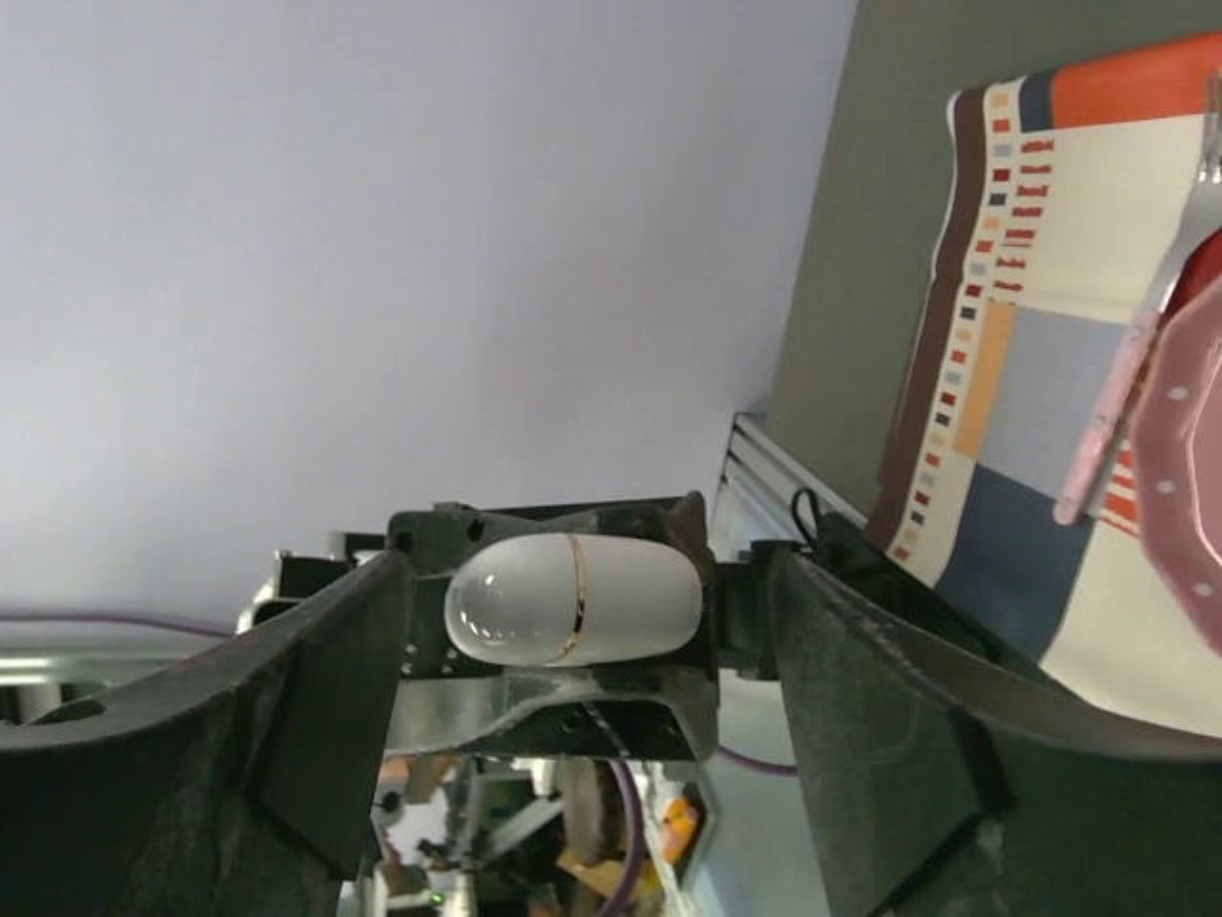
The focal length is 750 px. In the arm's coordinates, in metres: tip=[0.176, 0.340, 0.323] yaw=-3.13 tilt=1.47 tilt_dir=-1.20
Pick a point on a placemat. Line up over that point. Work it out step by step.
Placemat: pixel (1075, 157)
Spot straight below the gripper: (591, 566)
Gap right in the picture ≈ -0.096 m (measured parallel to the ground, though from here the point appears right of the landing spot)
Gap up in the picture ≈ 0.257 m
Picture right, in the arm's axes = (cos(yaw), sin(yaw)) = (cos(-3.13), sin(-3.13)) = (-1.000, -0.012)
Picture up, in the arm's axes = (-sin(yaw), cos(yaw)) = (0.012, -1.000)
Move = gap right · picture right + gap up · picture up = -0.096 · (-1.000, -0.012) + 0.257 · (0.012, -1.000) = (0.099, -0.256) m
Goal = tip + move = (0.176, 0.340) + (0.099, -0.256) = (0.275, 0.084) m
Length of the move = √(0.099² + (-0.256)²) = 0.274 m
Lined up to begin with (within 0.02 m)? 0.274 ≥ 0.02, so no
